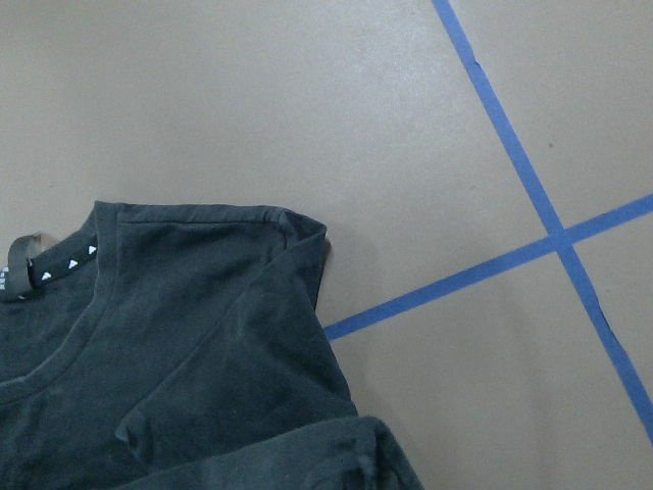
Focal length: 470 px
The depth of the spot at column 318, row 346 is 29.4 centimetres.
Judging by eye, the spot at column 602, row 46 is 30.4 centimetres from the camera.
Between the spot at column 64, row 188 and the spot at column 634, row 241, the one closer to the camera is the spot at column 634, row 241.
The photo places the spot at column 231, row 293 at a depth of 32.8 centimetres.
